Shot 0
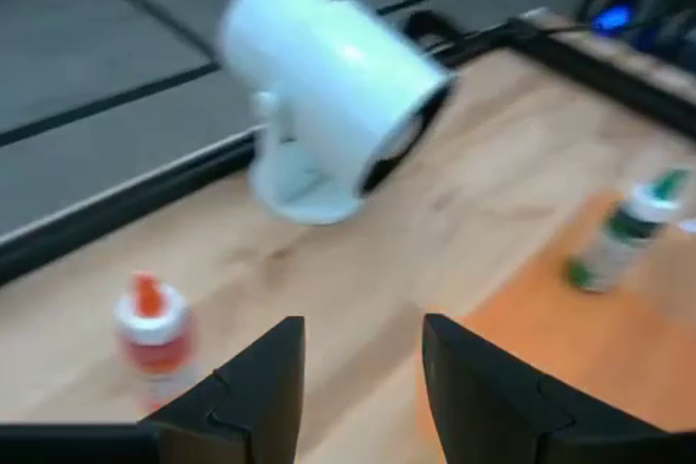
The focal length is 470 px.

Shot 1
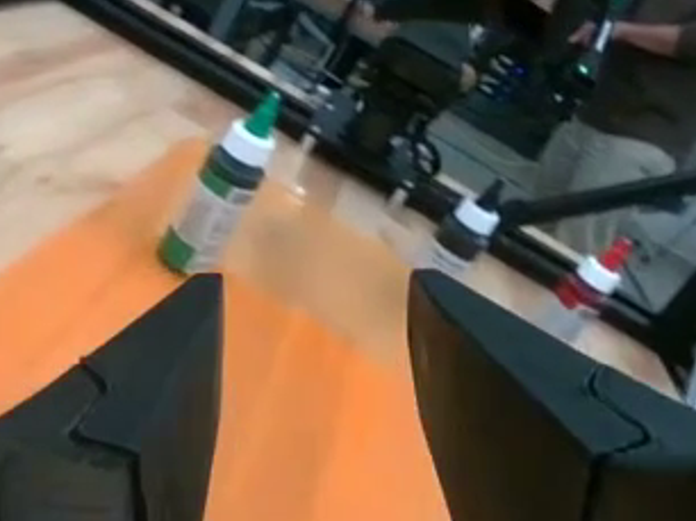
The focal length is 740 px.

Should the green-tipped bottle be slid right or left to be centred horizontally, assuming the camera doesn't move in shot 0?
left
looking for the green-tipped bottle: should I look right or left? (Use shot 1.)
left
